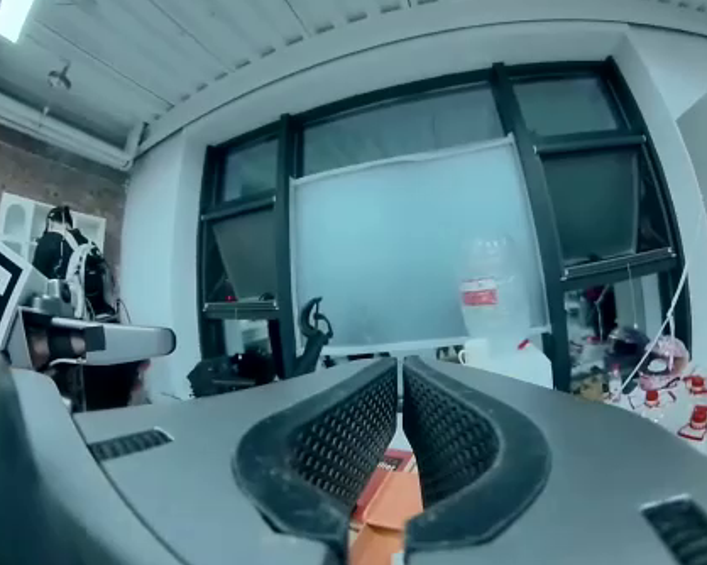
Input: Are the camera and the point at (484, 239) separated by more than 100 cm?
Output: no
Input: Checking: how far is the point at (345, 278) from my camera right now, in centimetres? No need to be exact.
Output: about 167 cm
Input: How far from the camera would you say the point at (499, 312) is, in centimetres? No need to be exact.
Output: about 81 cm
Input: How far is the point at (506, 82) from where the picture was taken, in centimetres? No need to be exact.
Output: about 112 cm
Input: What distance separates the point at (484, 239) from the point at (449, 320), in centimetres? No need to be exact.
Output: about 72 cm
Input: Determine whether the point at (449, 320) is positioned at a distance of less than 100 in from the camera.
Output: yes
